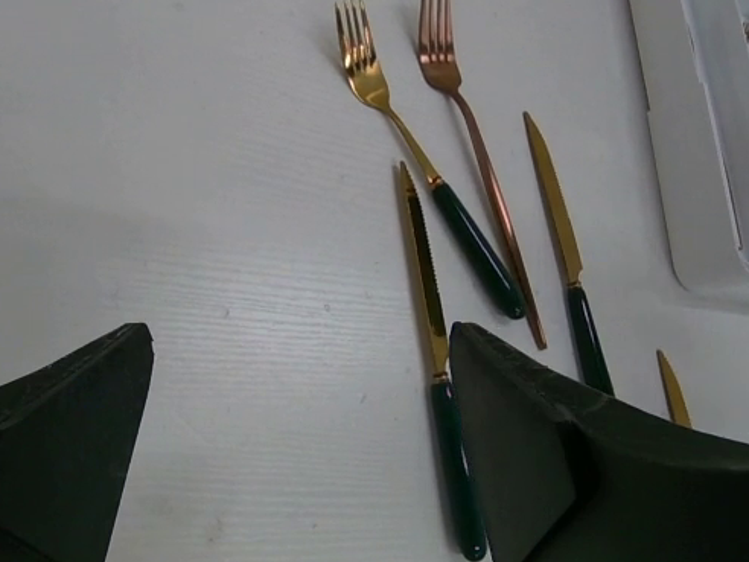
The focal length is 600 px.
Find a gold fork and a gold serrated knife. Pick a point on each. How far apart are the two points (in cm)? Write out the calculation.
Gold fork: at (434, 41), depth ≈ 34.8 cm
Gold serrated knife: at (469, 527), depth ≈ 27.1 cm
Offset in the image plane ≈ 25.1 cm
Depth offset = 34.8 - 27.1 = 7.7 cm
Straight-line distance = √(offset in the image plane² + depth offset²) = √(25.1² + 7.7²) = 26.3 cm
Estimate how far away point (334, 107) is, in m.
0.311
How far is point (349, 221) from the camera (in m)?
0.296
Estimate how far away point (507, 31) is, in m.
0.386
